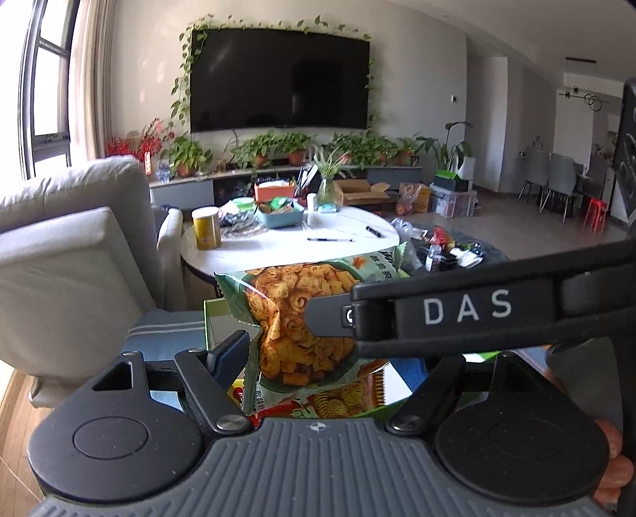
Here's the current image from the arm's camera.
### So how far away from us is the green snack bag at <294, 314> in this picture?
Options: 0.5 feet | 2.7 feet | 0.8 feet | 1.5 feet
0.5 feet

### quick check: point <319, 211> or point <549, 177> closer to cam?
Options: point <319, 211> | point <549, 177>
point <319, 211>

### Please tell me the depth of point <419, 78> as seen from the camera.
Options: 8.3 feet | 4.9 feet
8.3 feet

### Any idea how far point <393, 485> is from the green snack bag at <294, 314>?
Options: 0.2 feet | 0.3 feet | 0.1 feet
0.3 feet

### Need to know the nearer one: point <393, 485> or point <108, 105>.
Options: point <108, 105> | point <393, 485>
point <393, 485>

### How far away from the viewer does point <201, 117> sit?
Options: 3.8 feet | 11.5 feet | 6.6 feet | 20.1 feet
6.6 feet

